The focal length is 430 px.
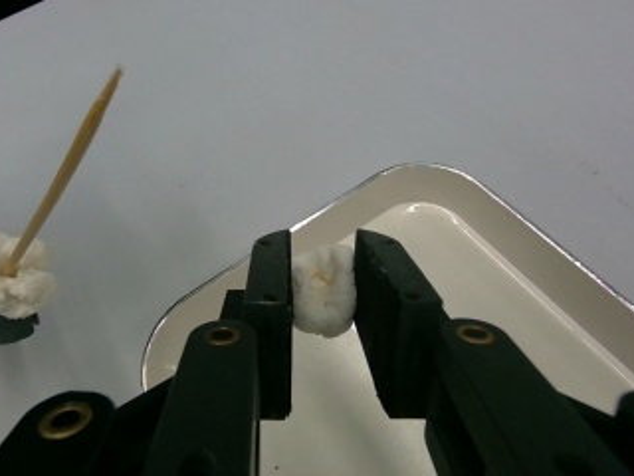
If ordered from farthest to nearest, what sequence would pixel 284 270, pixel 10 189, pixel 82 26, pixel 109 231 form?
pixel 82 26, pixel 10 189, pixel 109 231, pixel 284 270

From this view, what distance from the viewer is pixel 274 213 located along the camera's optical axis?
203mm

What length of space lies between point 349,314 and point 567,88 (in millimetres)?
193

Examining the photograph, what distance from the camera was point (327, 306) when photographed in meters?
0.090

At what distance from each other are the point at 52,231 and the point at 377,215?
16.6 cm

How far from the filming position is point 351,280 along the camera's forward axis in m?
0.095

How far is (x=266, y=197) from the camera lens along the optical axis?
8.19 inches

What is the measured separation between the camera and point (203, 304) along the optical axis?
0.548ft

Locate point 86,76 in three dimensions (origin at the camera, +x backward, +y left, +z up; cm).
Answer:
(-28.0, 15.7, 11.0)

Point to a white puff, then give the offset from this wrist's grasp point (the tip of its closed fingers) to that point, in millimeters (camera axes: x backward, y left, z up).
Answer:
(323, 290), offset (21, -1, -5)

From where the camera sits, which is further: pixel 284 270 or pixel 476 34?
pixel 476 34

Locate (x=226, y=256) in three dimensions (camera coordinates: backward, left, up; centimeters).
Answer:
(-19.3, 4.1, -0.9)

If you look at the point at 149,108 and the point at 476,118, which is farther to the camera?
the point at 149,108

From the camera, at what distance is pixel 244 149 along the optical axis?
0.226 m

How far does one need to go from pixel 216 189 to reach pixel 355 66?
109 millimetres

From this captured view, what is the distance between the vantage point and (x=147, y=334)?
0.584ft

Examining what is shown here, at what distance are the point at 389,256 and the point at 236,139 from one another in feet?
0.534

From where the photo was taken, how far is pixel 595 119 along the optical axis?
0.206 m

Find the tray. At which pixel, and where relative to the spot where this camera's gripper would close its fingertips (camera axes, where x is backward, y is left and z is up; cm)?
[561, 262], offset (-4.2, -8.4, -0.2)
